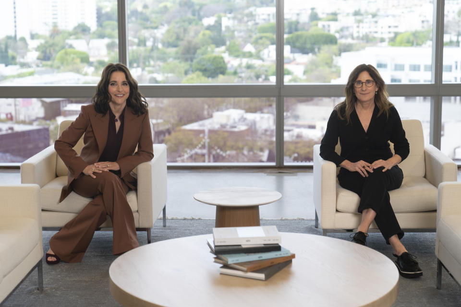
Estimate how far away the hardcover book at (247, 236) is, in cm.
237.3
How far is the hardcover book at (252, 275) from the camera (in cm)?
225.2
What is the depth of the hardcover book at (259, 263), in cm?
226.8
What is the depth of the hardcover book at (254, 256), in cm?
230.7
